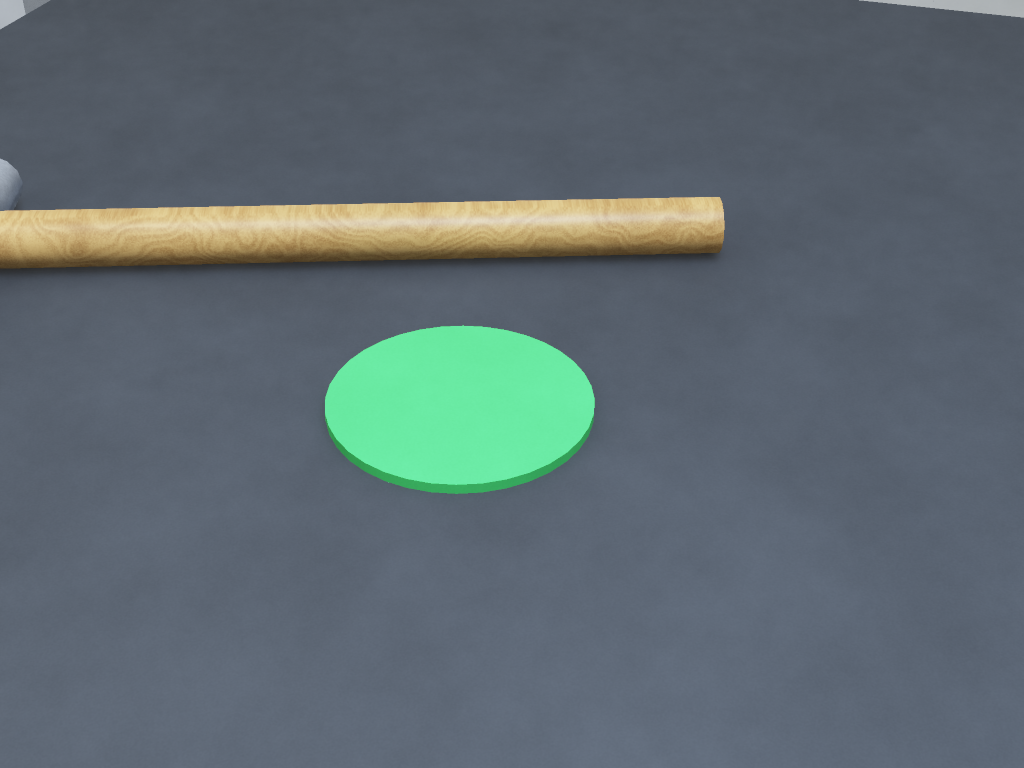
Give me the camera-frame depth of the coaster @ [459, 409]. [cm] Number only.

48.3

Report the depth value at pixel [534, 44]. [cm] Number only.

79.3

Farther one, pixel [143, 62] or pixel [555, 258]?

pixel [143, 62]

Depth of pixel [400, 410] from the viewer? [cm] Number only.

48.2

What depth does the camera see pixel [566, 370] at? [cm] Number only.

50.5

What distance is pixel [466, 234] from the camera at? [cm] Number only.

56.4

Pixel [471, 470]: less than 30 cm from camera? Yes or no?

No

